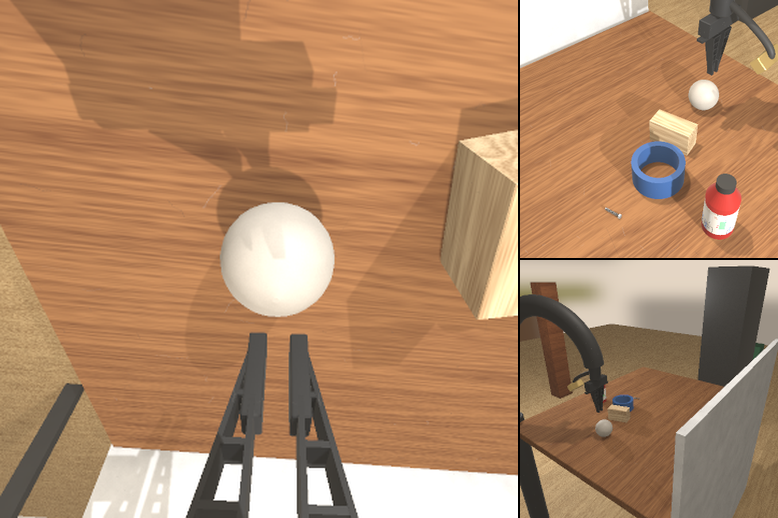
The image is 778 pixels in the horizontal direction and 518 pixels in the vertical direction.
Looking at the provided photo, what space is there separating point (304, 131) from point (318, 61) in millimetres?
33

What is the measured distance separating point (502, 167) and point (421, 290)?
0.403 feet

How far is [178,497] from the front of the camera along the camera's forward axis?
17.28 inches

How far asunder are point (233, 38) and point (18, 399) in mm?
2296

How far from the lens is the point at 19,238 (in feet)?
0.756

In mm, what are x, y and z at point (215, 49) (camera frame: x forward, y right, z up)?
(150, -20, 100)

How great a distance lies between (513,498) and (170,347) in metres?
0.574

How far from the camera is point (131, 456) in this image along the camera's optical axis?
47.4 cm

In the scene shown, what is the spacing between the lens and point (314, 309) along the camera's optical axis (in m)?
0.258

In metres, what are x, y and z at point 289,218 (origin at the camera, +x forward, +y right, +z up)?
(0.160, 0.016, 0.021)

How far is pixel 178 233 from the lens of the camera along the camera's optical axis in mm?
219

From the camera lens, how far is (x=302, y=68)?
15.2cm

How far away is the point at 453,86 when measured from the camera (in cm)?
15.1

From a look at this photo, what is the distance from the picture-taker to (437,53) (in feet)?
0.470

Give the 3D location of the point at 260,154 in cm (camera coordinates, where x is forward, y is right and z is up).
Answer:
(18.0, 0.2, 6.0)

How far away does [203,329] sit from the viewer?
11.16 inches
